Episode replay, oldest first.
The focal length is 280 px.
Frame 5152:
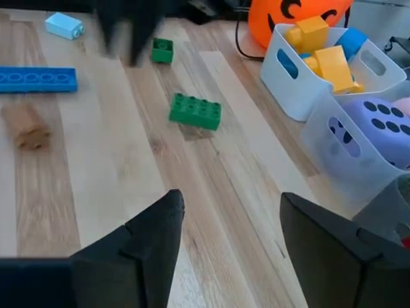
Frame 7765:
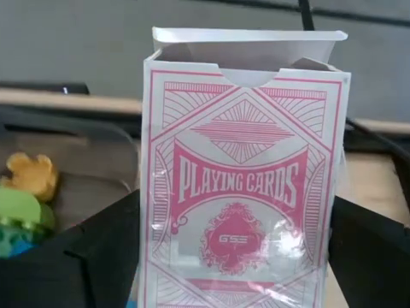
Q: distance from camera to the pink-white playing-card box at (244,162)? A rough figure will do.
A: 3in
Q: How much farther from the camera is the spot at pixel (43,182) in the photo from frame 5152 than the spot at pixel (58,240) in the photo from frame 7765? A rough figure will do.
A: 8in
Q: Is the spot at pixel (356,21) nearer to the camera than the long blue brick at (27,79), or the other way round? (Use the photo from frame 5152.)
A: The long blue brick at (27,79)
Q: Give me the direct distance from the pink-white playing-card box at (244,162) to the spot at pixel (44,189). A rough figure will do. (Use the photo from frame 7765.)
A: 7in
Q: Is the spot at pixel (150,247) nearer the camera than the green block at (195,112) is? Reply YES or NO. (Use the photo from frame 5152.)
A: YES
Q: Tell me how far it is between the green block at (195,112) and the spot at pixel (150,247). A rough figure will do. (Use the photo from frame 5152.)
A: 11in
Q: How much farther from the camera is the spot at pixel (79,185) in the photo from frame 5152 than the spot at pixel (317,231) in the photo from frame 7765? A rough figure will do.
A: 7in
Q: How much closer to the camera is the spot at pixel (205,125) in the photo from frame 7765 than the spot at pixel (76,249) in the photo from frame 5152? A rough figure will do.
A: 6in
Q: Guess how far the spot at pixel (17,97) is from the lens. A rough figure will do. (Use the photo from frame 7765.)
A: 10in
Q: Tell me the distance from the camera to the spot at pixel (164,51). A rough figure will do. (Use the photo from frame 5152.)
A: 16in
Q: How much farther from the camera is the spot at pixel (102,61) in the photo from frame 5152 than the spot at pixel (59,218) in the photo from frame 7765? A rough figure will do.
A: 6in
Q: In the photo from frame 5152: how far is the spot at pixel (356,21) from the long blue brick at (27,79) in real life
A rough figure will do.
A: 149in
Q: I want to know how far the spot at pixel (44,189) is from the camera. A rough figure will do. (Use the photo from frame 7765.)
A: 8in
